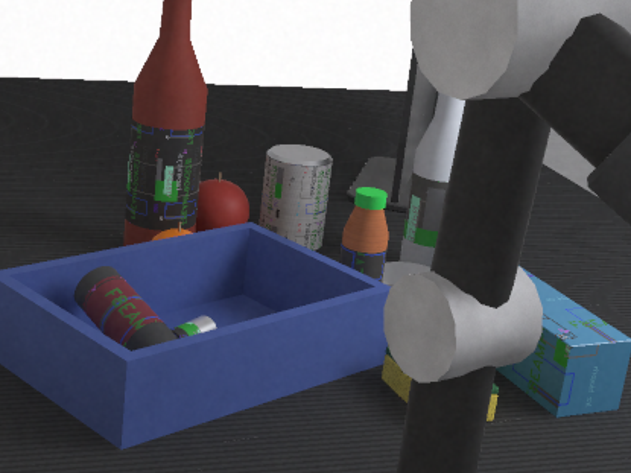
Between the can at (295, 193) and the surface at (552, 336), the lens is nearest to the surface at (552, 336).
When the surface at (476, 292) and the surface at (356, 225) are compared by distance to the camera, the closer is the surface at (476, 292).
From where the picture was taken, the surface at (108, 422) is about 97 centimeters away.
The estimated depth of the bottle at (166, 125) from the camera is 128 centimeters.
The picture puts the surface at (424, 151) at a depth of 135 centimeters.
